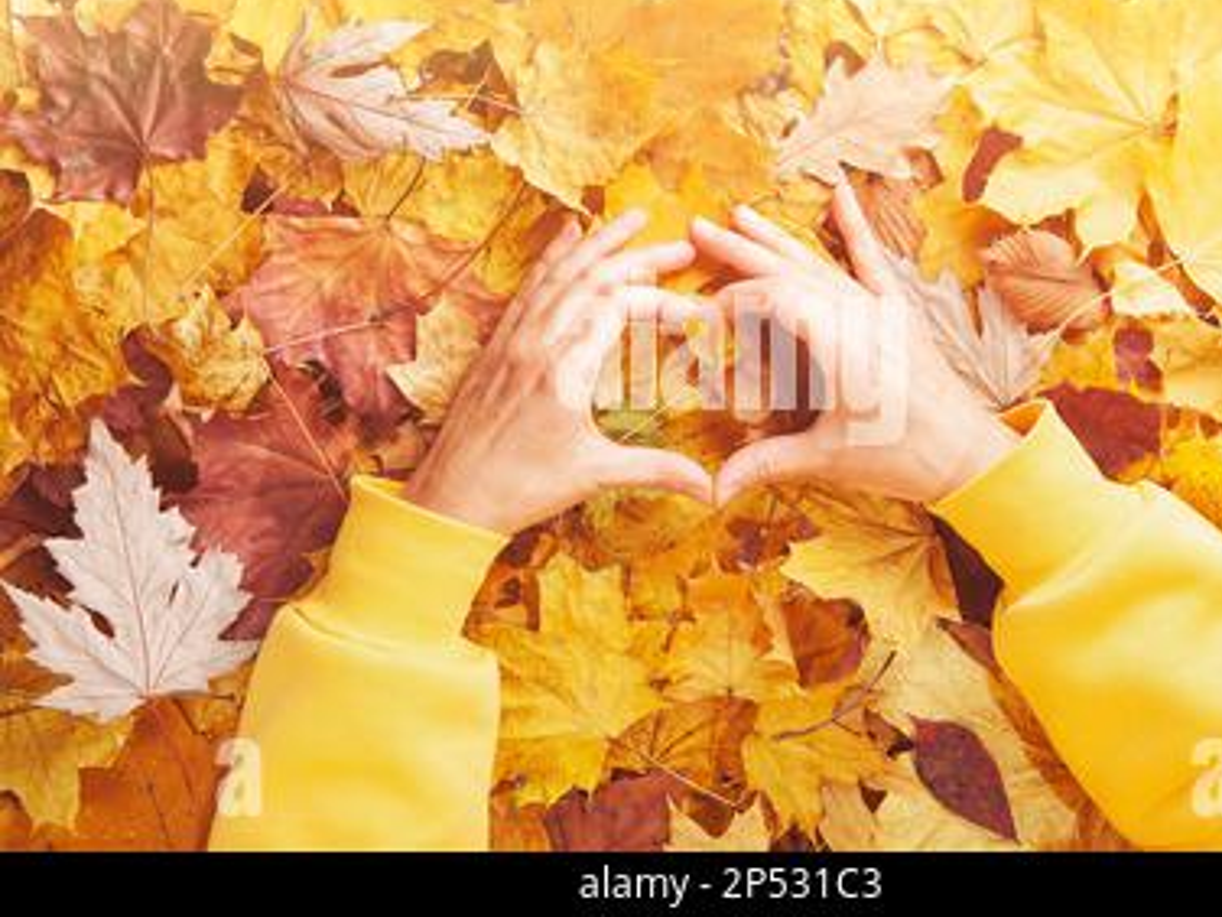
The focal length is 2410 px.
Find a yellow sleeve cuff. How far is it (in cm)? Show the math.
Location: (1038, 502)
Edge pixels: (976, 547), (1090, 460)
Span in pixels = sqrt((1090 - 976)^2 + (547 - 460)^2) = 143 px
Actual span: about 6.8 cm
Distance from the camera = focal length * actual span / span in pixels = 2410 * 6.8 / 143 = 114.6 cm
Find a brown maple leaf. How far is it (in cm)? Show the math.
Location: (271, 492)
Edge pixels: (245, 635), (294, 372)
Span in pixels = sqrt((294 - 245)^2 + (635 - 372)^2) = 268 px
Actual span: about 12.7 cm
Distance from the camera = focal length * actual span / span in pixels = 2410 * 12.7 / 268 = 114.2 cm
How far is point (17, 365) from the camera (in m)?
1.143
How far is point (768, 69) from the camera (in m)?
1.157
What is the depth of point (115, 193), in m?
1.137
